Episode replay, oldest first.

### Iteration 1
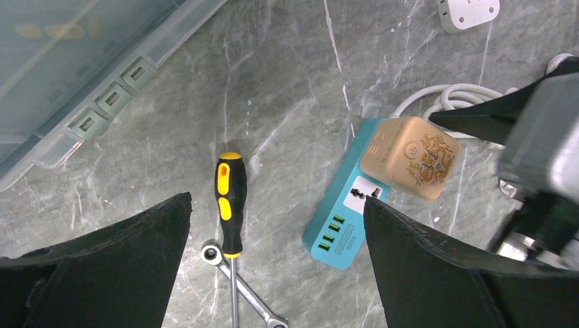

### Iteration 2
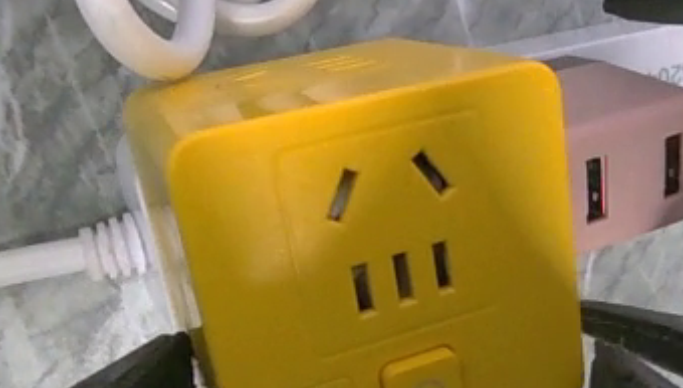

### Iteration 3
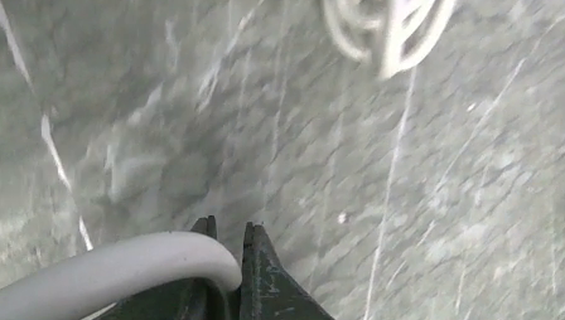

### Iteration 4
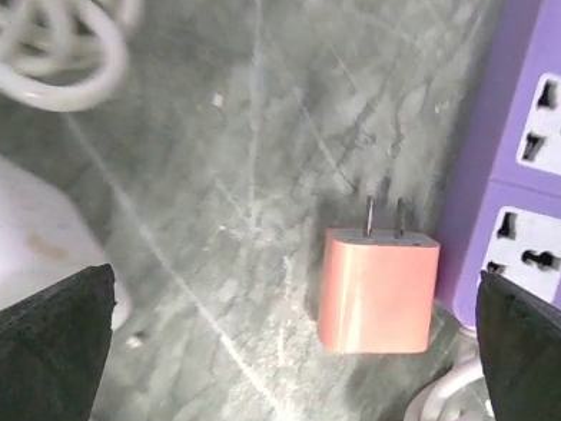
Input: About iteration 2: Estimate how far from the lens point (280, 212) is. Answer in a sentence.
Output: The range from the camera to point (280, 212) is 11.8 cm.
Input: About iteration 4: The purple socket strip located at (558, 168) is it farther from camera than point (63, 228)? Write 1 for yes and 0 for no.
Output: 1
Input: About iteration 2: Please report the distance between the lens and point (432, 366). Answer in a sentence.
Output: Point (432, 366) sits 12.8 cm from the camera.
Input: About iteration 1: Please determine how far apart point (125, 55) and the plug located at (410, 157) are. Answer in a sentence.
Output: Taking depth into account, point (125, 55) and the plug located at (410, 157) are 20.8 cm apart.
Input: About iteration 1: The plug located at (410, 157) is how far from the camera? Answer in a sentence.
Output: In camera coordinates, the plug located at (410, 157) has a depth of 23.5 cm.
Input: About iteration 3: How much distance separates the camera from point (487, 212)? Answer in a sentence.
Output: Point (487, 212) appears at a camera distance of 33.5 cm.
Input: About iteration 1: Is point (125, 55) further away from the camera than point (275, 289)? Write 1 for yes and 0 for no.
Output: 0
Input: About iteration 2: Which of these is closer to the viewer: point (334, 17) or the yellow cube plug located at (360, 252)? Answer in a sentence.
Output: Between point (334, 17) and the yellow cube plug located at (360, 252), the one closer to the camera is the yellow cube plug located at (360, 252).
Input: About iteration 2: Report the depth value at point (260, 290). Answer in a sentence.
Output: Point (260, 290) lies at roughly 12.0 cm from the camera.
